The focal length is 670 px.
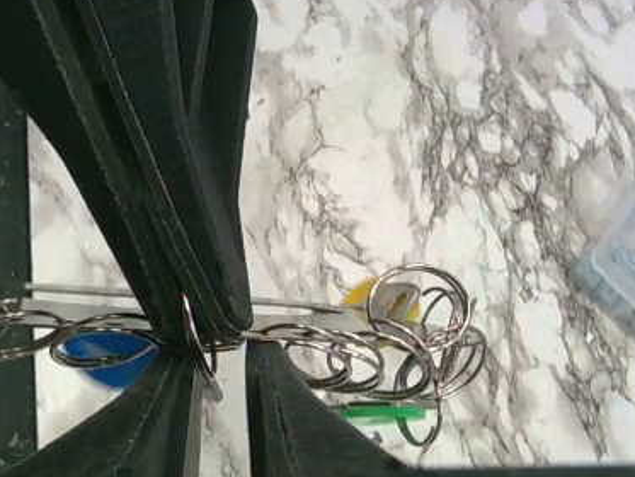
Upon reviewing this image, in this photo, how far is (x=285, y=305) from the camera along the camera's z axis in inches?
17.46

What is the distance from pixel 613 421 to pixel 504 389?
90mm

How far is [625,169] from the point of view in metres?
0.604

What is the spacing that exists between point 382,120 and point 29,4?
1.473 feet

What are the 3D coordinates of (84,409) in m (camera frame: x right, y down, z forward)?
(-0.137, 0.100, 0.376)

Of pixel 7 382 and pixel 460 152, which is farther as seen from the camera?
pixel 460 152

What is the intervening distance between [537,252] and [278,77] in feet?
0.791

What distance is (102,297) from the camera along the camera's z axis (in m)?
0.403

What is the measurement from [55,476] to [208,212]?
0.184 feet

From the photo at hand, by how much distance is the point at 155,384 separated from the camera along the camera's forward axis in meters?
0.108

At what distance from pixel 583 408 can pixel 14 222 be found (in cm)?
41.4

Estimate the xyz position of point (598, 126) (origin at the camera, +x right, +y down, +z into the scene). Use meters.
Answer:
(0.244, -0.097, 0.614)

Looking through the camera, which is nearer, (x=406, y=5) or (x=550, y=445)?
(x=550, y=445)

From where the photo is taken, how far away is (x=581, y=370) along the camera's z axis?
50.6 cm

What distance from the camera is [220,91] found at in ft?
0.481

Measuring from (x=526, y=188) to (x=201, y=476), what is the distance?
0.343m

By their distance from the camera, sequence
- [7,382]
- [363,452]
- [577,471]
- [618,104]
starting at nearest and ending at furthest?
[577,471] → [363,452] → [7,382] → [618,104]

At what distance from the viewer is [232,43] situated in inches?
5.94

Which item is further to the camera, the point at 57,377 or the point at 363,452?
the point at 57,377

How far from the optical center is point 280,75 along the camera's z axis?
517mm

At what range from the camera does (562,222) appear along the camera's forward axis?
21.88 inches

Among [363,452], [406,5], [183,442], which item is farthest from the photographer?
[406,5]

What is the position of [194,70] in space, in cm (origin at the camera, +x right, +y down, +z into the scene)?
(-2.3, -3.1, 12.4)
